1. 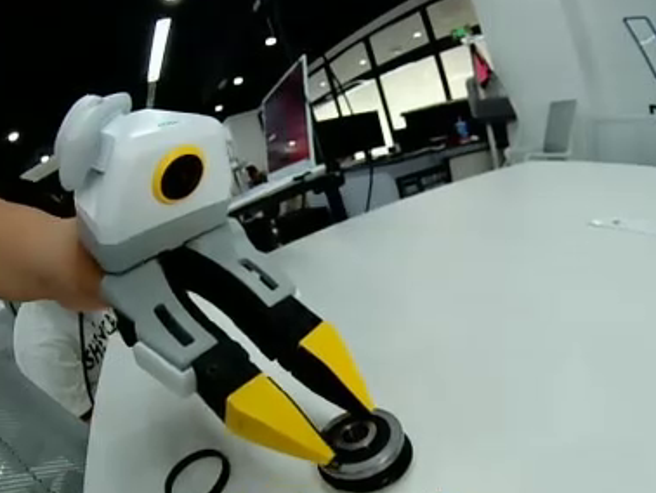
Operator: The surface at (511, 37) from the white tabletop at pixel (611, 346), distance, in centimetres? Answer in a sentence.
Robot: The segment joining the surface at (511, 37) and the white tabletop at pixel (611, 346) has a length of 263.5 centimetres.
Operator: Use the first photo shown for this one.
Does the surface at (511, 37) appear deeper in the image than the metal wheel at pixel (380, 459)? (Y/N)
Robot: Y
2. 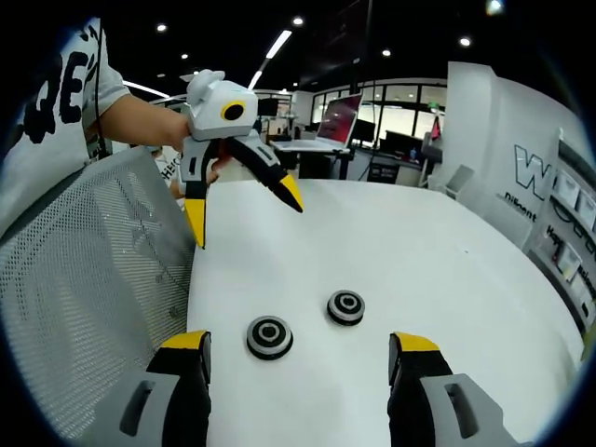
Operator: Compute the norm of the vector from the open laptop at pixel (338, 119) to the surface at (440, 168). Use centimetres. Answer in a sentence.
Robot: The 3D distance between the open laptop at pixel (338, 119) and the surface at (440, 168) comes to 206.7 centimetres.
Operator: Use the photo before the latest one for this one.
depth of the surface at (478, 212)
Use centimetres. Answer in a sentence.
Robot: The scene depth at the surface at (478, 212) is 53.9 centimetres.
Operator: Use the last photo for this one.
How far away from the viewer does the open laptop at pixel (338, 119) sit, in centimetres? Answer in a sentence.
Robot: From the lens, the open laptop at pixel (338, 119) is about 72.0 centimetres away.
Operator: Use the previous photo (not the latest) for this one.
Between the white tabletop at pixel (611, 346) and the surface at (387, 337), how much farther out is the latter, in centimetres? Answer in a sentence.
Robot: The surface at (387, 337) is more remote from the camera than the white tabletop at pixel (611, 346) by 9.1 centimetres.
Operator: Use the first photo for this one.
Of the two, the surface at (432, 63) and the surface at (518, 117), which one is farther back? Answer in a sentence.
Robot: Of the two, the surface at (432, 63) and the surface at (518, 117), the farther is the surface at (432, 63).
